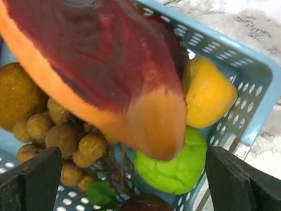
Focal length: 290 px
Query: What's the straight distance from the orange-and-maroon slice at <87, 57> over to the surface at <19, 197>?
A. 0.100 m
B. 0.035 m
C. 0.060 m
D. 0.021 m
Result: A
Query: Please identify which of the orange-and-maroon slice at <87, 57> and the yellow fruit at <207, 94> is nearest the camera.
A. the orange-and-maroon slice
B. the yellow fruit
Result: A
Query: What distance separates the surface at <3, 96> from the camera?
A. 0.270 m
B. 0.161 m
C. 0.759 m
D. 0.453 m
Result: A
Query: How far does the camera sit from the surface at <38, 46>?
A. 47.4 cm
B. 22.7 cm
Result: B
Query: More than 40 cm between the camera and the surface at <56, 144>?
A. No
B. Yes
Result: A
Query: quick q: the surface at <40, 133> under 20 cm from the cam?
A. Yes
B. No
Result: B
